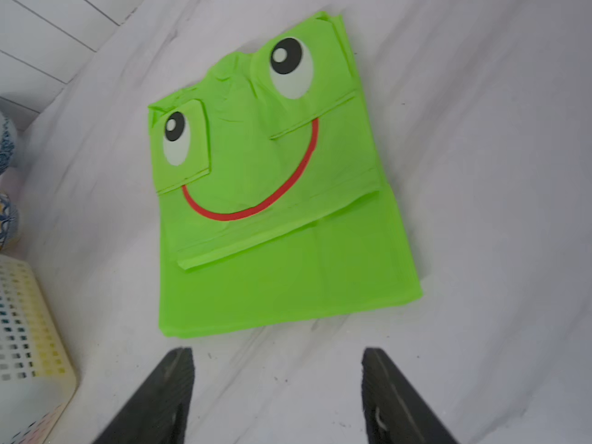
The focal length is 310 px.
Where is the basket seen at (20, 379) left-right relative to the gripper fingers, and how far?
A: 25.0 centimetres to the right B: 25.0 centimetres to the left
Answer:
B
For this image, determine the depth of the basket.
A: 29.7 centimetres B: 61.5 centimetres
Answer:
A
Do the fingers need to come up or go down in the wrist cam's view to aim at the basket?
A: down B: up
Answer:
A
